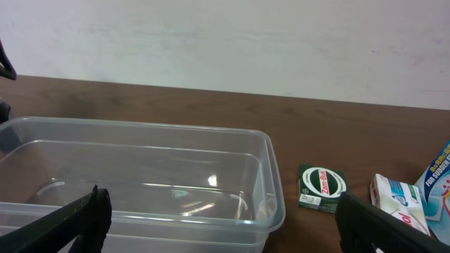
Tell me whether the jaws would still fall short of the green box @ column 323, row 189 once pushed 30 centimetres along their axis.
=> No
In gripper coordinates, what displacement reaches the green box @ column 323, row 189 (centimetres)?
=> Right by 12.8 centimetres, then down by 12.6 centimetres, then forward by 16.2 centimetres
